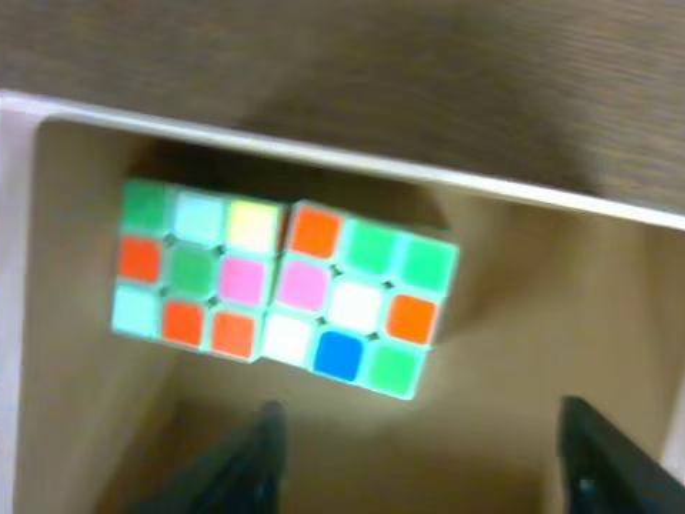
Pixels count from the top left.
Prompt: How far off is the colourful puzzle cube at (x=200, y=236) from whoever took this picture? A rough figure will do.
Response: 16 cm

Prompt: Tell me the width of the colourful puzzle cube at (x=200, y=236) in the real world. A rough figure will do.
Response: 6 cm

